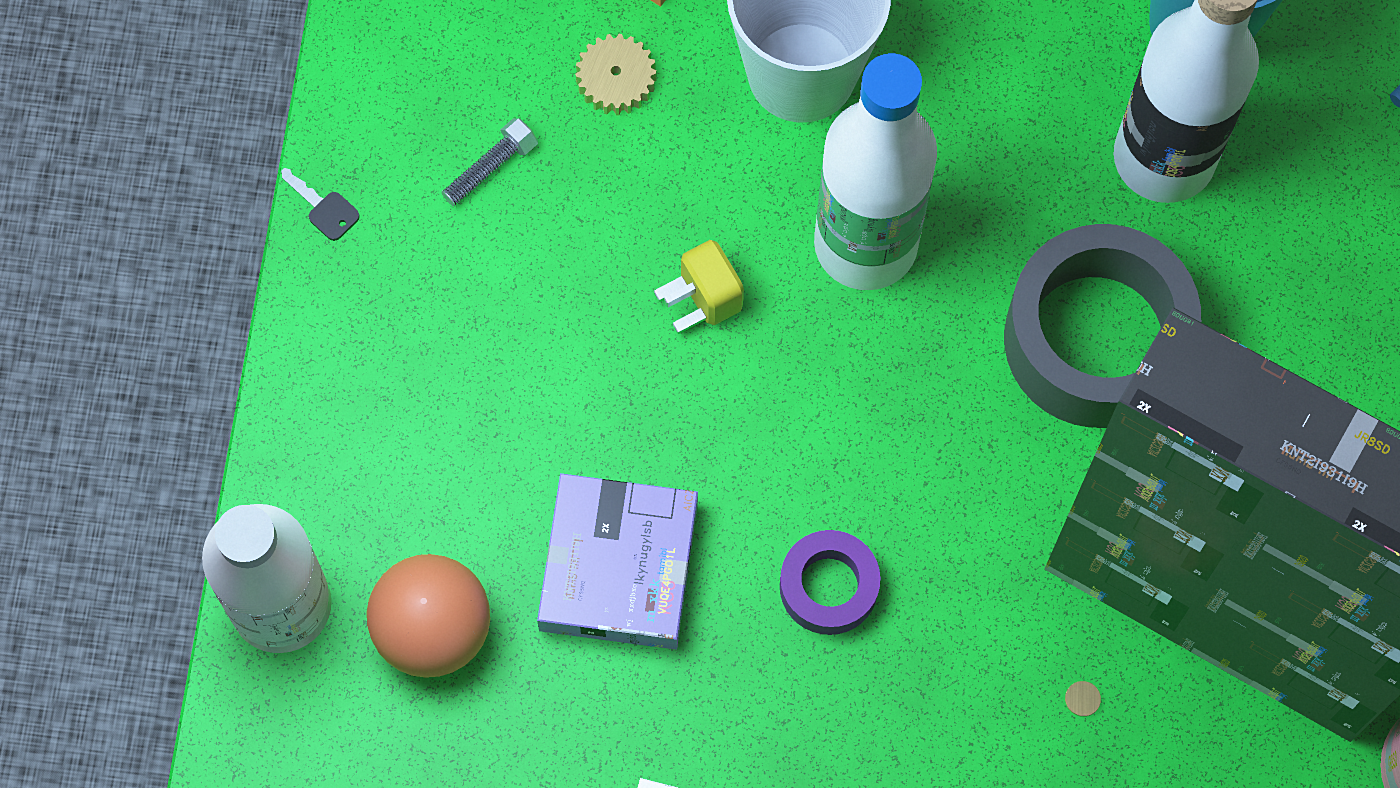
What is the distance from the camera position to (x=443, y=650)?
5.456ft

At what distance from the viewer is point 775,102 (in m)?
1.786

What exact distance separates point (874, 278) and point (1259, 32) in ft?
0.923

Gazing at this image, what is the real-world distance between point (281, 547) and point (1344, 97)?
678 millimetres

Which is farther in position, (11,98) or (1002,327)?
(11,98)

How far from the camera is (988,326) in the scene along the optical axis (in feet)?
5.830

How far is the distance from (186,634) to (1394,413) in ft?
3.912

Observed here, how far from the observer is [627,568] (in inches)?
67.16

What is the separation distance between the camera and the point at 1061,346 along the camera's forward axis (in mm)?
1774

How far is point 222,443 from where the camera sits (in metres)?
2.657

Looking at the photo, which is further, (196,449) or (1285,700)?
(196,449)

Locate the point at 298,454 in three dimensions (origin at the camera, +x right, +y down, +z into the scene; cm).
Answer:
(-22.5, 3.4, 175.2)

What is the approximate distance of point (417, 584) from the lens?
1.662 m

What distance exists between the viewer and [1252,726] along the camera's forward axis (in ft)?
5.603

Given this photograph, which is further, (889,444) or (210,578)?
(889,444)

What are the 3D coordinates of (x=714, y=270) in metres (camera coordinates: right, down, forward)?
(0.008, -0.069, 1.743)

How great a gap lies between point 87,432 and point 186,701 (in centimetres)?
98.9
